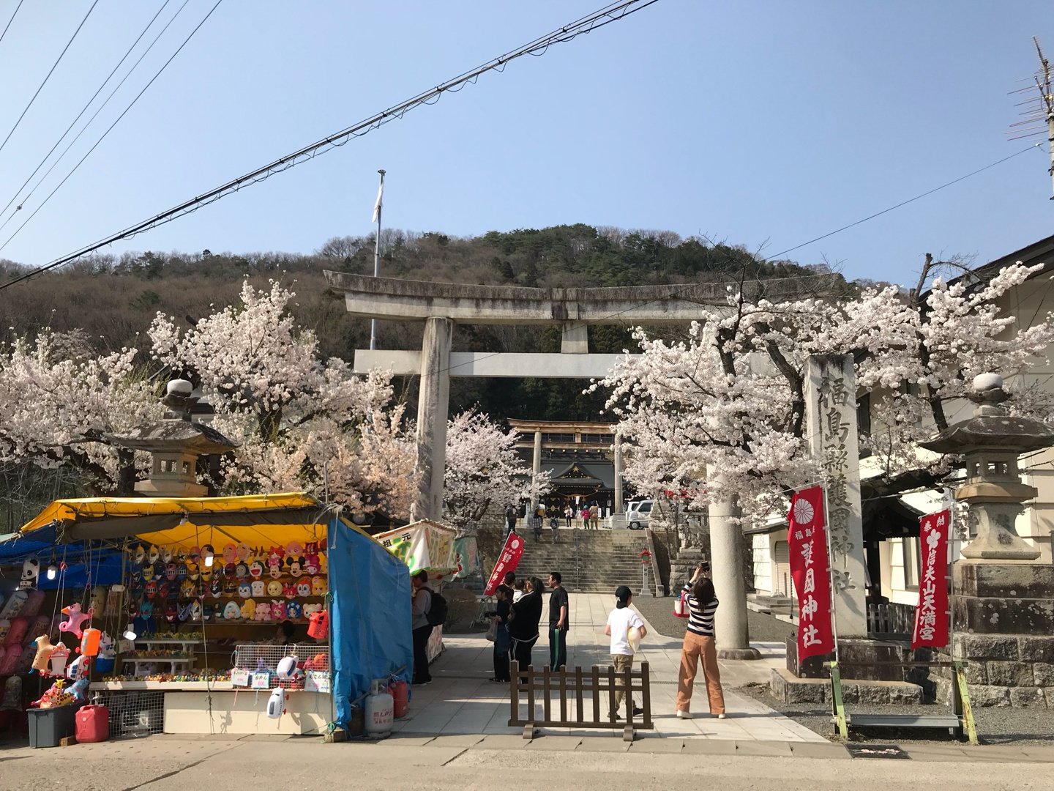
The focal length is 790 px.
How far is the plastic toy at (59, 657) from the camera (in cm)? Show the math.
Edge pixels: (63, 643), (54, 676)
Physical size ≈ 39.4 cm
Size in pixels = √((63 - 54)² + (676 - 643)²) = 34 px
Distance from the camera = focal length · physical size / size in pixels = 790 · 39.4 / 34 = 915.5 cm
